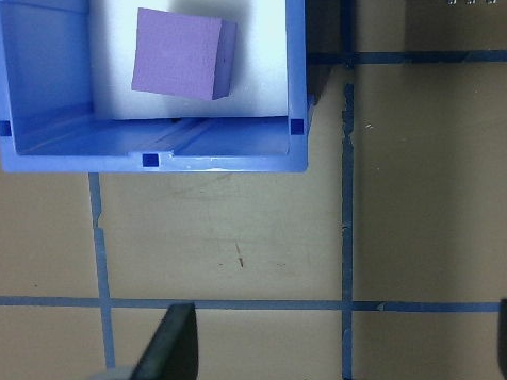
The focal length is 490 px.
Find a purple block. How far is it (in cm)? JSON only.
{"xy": [185, 52], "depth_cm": 35.1}
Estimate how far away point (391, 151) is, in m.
0.448
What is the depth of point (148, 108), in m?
0.417
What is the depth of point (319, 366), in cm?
49.3
